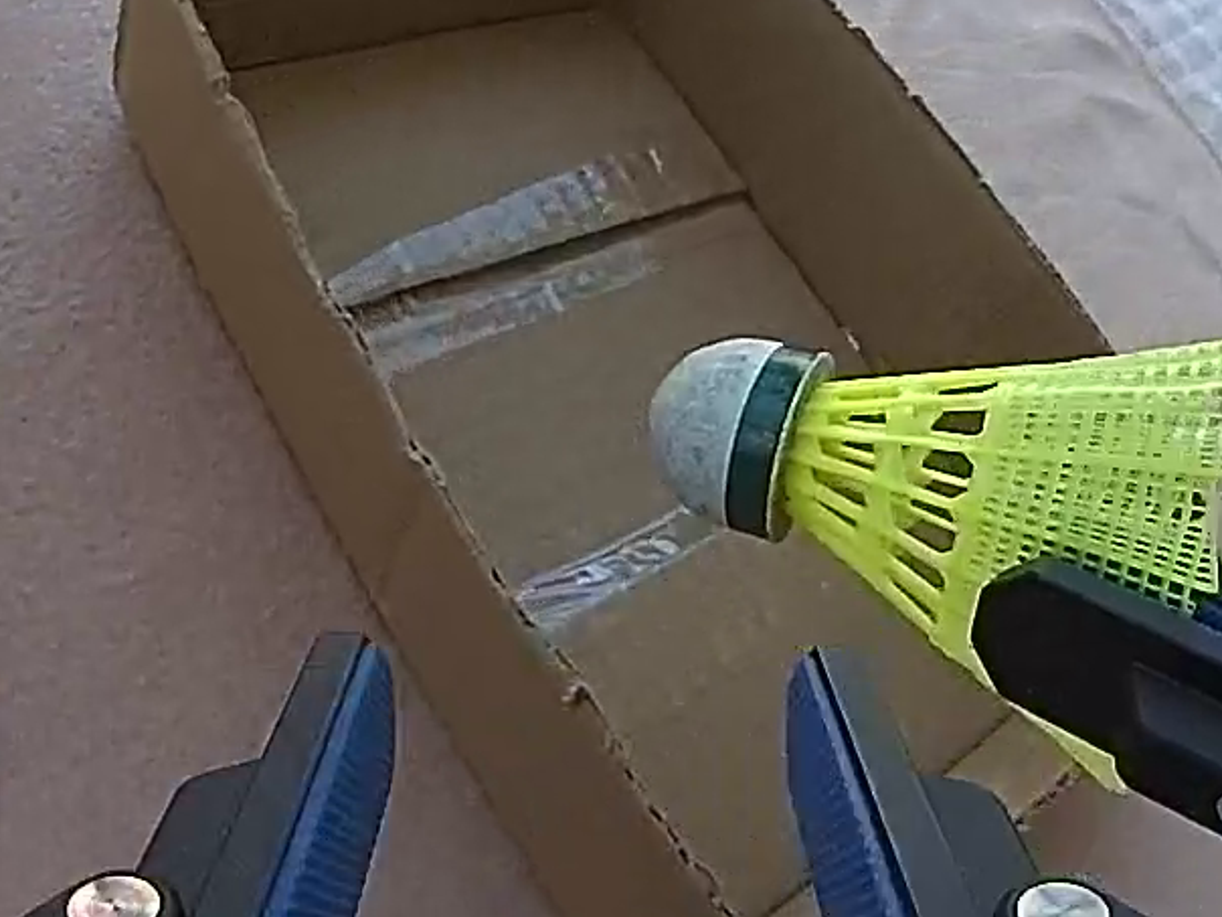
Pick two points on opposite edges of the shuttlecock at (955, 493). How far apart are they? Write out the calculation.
Actual span ≈ 3.5 cm
Edges: (955, 371), (955, 667)
Apparent span = 667 - 371 = 296 px
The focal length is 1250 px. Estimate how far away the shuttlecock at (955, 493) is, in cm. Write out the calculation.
Distance = focal length * actual span / apparent span = 1250 * 3.5 / 296 = 14.8 cm
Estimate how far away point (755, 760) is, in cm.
26.0
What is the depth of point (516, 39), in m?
0.36
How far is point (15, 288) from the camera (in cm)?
26.1
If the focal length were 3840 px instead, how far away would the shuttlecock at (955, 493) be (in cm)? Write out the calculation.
Distance = focal length * actual span / apparent span = 3840 * 3.5 / 296 = 45.4 cm
